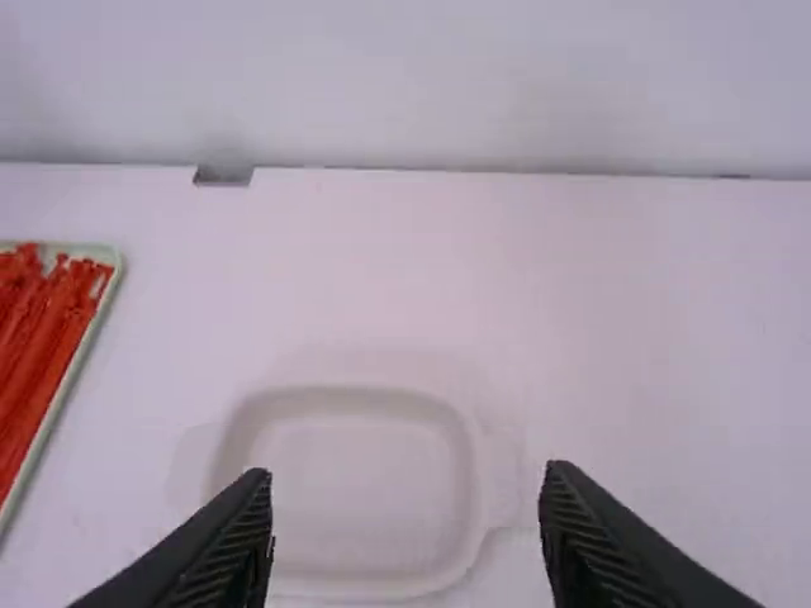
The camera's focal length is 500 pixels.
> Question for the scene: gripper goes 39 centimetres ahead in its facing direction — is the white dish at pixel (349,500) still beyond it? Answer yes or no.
No.
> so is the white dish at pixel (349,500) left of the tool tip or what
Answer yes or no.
Yes.
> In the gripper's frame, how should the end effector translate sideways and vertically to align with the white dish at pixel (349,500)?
Left: 4.4 centimetres; down: 21.1 centimetres.
